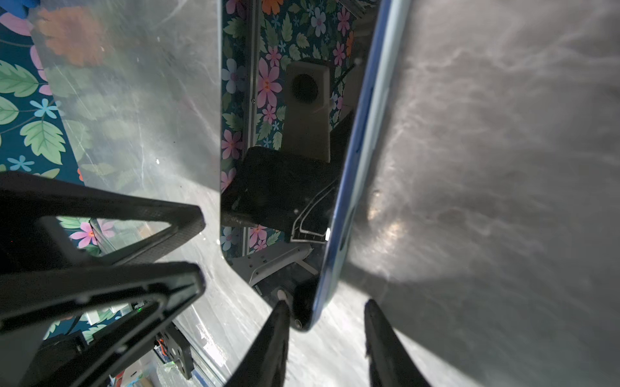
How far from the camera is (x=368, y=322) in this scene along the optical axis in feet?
0.27

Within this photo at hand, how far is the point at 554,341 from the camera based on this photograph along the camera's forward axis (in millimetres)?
63

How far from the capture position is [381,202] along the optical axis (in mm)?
82

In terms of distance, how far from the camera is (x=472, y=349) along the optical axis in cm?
7.7

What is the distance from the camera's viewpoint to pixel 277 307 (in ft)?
0.28

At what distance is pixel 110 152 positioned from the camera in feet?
0.86

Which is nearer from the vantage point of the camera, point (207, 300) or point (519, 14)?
point (519, 14)

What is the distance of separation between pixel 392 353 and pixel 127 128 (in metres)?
0.28

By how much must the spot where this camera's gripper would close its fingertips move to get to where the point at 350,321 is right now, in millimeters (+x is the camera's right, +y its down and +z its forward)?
(15, 12, 14)

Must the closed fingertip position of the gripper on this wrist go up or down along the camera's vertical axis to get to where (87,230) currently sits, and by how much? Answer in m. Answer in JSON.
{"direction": "down", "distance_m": 0.042}

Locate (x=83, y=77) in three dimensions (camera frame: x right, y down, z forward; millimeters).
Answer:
(-268, -114, 241)

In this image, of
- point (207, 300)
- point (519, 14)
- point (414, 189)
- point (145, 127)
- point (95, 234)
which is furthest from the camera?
point (95, 234)

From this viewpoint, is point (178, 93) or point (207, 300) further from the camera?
point (207, 300)

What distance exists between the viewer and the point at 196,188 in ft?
0.53

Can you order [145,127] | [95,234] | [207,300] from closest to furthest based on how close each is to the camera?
[145,127]
[207,300]
[95,234]

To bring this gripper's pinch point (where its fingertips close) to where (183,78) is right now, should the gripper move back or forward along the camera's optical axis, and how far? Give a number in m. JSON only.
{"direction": "forward", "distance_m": 0.038}

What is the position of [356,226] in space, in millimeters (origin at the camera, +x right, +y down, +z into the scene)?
(14, 15, 91)

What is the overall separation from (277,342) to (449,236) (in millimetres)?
67

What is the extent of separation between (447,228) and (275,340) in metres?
0.07

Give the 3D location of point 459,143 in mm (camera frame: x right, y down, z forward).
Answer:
(39, -12, 63)

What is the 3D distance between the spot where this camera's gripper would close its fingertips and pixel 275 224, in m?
0.04

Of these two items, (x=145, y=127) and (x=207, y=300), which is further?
(x=207, y=300)

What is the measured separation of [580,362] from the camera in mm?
61

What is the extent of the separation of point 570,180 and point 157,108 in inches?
8.75

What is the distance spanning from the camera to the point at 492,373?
0.08 meters

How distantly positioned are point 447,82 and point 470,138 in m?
0.02

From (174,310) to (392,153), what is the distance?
0.11 m
